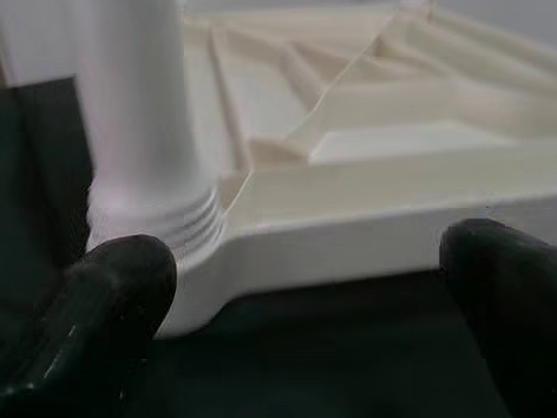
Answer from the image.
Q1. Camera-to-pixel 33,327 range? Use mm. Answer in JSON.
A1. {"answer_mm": 65}

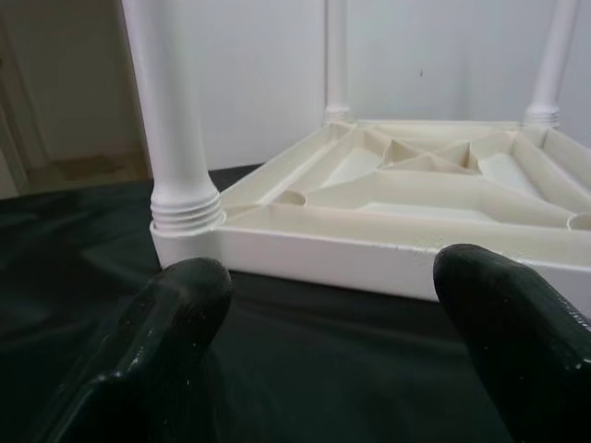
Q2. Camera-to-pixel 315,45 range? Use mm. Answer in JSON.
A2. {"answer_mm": 599}

